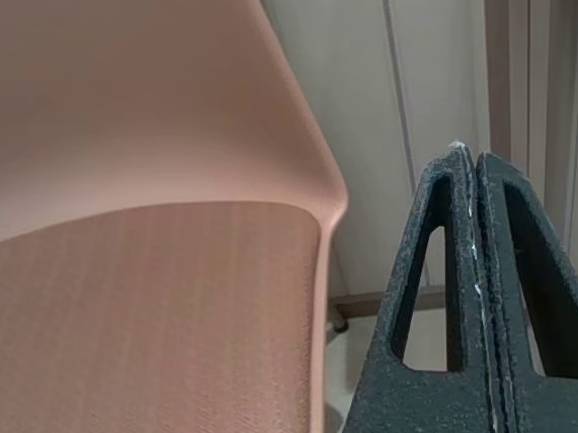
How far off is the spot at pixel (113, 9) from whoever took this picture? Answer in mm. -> 618
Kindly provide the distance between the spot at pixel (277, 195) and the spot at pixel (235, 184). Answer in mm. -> 49
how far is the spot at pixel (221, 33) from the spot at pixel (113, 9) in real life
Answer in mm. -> 94
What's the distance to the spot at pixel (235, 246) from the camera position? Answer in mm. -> 621
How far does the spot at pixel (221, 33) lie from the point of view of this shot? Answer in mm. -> 624
